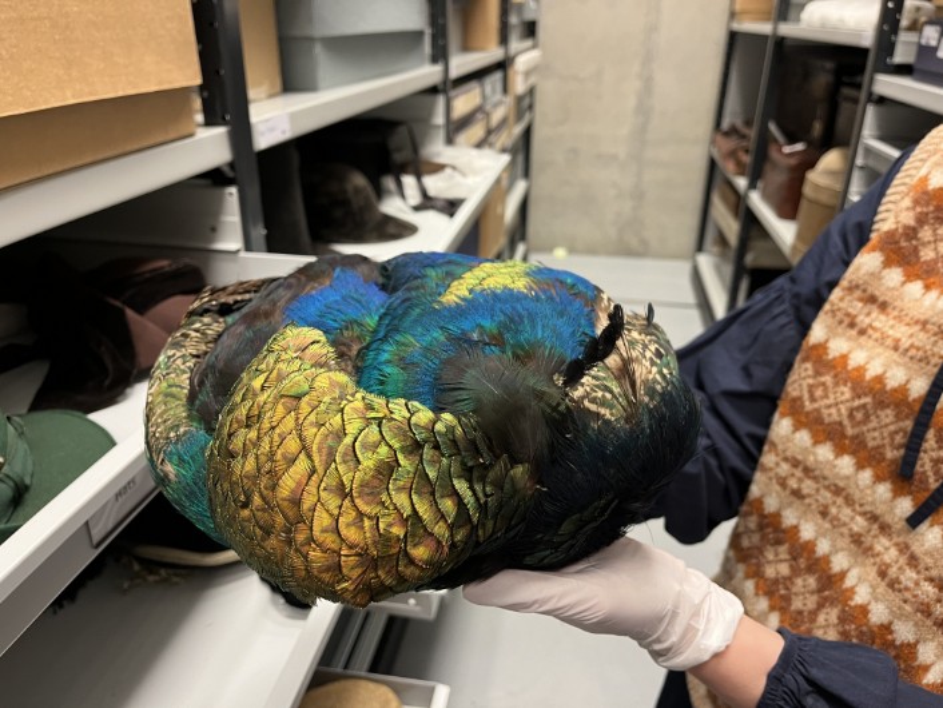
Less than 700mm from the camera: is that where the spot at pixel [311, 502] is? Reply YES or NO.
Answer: YES
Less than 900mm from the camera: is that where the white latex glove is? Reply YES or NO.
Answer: YES
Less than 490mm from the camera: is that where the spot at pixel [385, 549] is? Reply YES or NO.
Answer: YES
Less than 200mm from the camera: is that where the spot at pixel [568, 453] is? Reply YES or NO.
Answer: NO
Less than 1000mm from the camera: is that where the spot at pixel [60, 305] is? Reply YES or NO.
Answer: YES
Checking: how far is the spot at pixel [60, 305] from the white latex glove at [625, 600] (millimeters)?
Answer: Approximately 473mm
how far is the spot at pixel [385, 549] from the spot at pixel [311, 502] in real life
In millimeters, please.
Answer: Approximately 37mm
